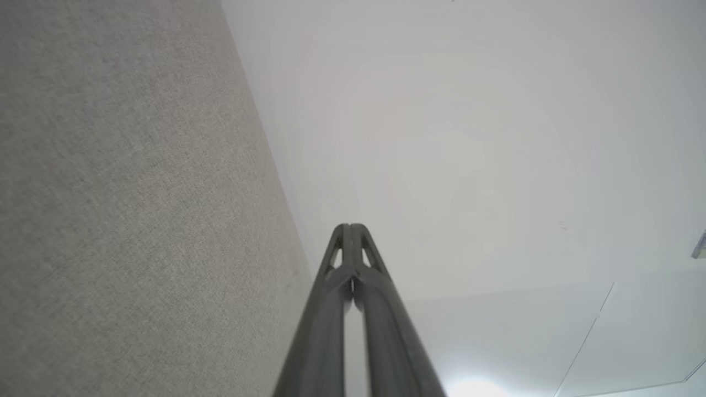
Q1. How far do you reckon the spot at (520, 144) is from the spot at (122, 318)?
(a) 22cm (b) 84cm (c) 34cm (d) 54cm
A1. (d) 54cm

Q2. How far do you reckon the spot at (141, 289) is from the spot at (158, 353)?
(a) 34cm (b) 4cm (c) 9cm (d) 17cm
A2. (b) 4cm

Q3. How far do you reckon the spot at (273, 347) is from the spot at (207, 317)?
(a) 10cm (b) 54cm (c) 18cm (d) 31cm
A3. (a) 10cm

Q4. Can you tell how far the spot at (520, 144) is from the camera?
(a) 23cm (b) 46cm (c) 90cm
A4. (b) 46cm

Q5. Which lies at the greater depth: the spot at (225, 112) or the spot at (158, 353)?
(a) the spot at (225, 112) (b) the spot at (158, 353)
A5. (a) the spot at (225, 112)

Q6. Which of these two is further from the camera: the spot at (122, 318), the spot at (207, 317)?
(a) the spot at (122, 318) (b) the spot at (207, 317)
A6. (b) the spot at (207, 317)

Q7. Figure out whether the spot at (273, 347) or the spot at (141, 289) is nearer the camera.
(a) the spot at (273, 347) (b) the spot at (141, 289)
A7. (b) the spot at (141, 289)

